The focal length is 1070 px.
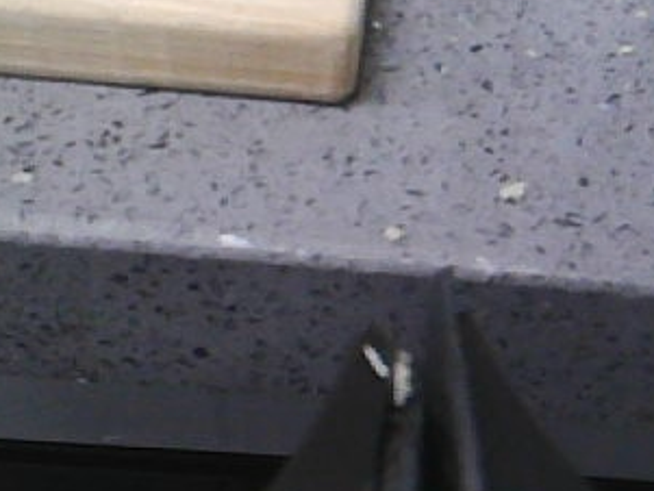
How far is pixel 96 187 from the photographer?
17.4 cm

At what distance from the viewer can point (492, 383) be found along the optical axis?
0.099 meters

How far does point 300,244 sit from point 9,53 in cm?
6.4

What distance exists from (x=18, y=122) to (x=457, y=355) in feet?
0.352

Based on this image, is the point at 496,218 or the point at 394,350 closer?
the point at 394,350

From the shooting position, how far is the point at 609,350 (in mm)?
172

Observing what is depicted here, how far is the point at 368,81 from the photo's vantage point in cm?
19.5

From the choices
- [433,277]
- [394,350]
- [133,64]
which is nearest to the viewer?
[394,350]

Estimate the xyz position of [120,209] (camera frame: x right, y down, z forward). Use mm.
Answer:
(-32, -6, 171)

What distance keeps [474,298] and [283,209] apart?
1.32 inches

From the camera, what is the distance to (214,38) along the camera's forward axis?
0.595ft

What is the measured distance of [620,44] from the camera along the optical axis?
20.5 centimetres

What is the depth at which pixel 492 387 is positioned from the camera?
0.098m

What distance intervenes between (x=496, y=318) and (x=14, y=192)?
79 millimetres

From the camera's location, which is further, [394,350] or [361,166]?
[361,166]

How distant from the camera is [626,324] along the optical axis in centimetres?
16.8

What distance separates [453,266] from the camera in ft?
0.545

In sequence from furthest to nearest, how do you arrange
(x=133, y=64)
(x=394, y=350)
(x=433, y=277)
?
(x=133, y=64) → (x=433, y=277) → (x=394, y=350)

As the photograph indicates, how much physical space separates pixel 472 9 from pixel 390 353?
12.2 cm

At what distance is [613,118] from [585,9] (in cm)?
3.3

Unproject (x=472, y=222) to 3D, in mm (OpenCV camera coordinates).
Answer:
(23, -4, 172)

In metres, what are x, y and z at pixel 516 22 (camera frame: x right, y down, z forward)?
(0.038, -0.044, 0.209)
